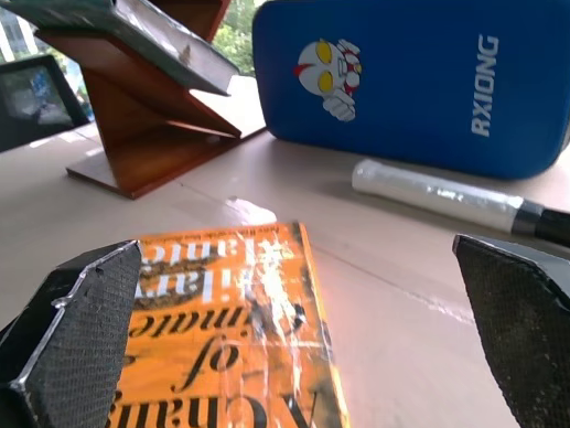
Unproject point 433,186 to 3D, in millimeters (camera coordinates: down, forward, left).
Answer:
(-24, 390, -129)

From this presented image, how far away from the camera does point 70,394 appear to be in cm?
6.4

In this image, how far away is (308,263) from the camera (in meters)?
0.32

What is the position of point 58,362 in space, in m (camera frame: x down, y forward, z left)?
(0.022, 0.062, 0.033)

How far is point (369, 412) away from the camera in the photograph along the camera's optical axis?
226mm

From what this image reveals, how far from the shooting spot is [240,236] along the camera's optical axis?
1.167 feet

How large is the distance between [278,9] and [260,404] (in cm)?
41.7

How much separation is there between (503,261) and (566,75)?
35.6 cm

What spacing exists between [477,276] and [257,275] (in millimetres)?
226

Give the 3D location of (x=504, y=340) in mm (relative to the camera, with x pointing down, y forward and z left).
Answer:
(24, 85, -41)

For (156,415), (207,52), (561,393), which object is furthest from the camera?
(207,52)

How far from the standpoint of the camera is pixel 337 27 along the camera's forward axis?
0.45 m

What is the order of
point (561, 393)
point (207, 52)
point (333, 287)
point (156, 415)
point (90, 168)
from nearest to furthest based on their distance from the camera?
point (561, 393)
point (156, 415)
point (333, 287)
point (207, 52)
point (90, 168)

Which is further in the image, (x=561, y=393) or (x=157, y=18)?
(x=157, y=18)

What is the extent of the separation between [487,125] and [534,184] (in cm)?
6.9

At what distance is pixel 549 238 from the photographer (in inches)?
13.55

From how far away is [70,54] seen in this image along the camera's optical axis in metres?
0.47

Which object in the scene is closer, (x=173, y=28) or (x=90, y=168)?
(x=173, y=28)

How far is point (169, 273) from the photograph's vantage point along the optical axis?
12.70 inches

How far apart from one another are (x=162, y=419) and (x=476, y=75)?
0.37 meters

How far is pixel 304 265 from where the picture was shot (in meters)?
0.32

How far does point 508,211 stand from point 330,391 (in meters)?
0.22
